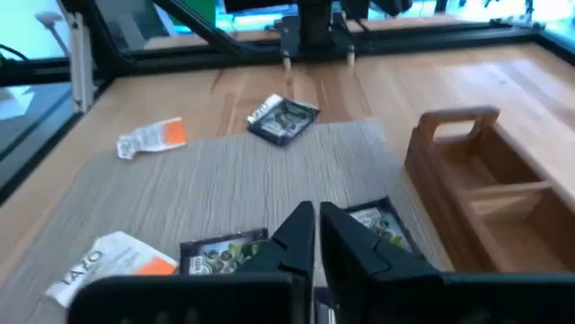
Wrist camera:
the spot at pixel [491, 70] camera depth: 43.5 centimetres
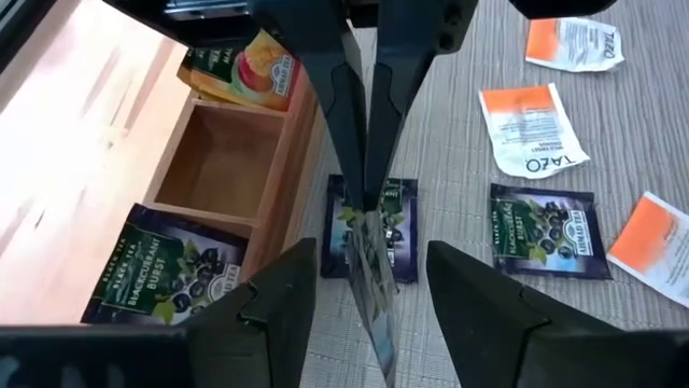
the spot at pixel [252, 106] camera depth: 24.8 centimetres
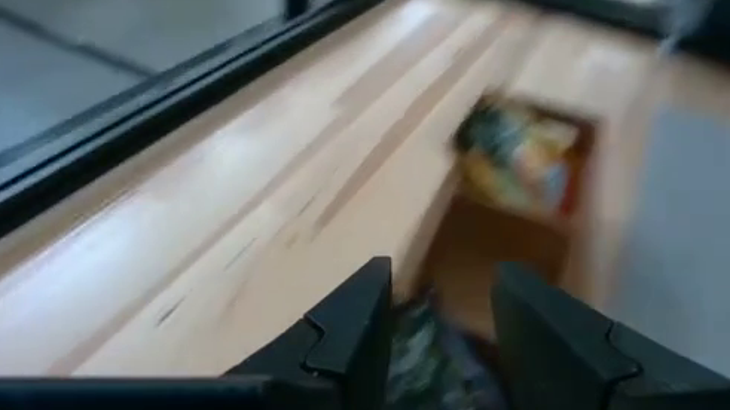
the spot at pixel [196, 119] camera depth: 36.9 centimetres
